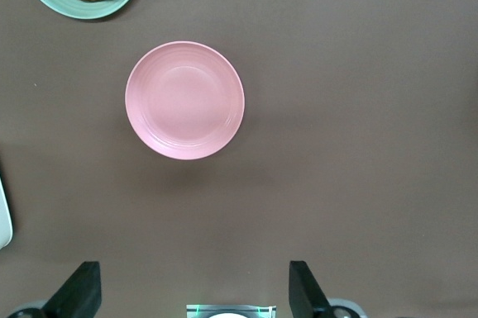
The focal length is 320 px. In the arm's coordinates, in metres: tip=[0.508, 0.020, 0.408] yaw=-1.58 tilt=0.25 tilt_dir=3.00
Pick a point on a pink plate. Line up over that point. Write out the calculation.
Pink plate: pixel (184, 99)
Spot straight below the gripper: (217, 103)
Offset right in the picture ≈ -0.057 m
Offset up in the picture ≈ 0.007 m
Picture right, in the arm's axes = (cos(yaw), sin(yaw)) = (cos(-1.58), sin(-1.58)) = (-0.009, -1.000)
Picture up, in the arm's axes = (-sin(yaw), cos(yaw)) = (1.000, -0.009)
Move = offset right × picture right + offset up × picture up = -0.057 × (-0.009, -1.000) + 0.007 × (1.000, -0.009) = (0.008, 0.057) m
Goal = tip + move = (0.508, 0.020) + (0.008, 0.057) = (0.516, 0.077) m
Distance to move = √(0.008² + 0.057²) = 0.058 m
Lined up before the move (within 0.02 m)? 0.058 ≥ 0.02, so no
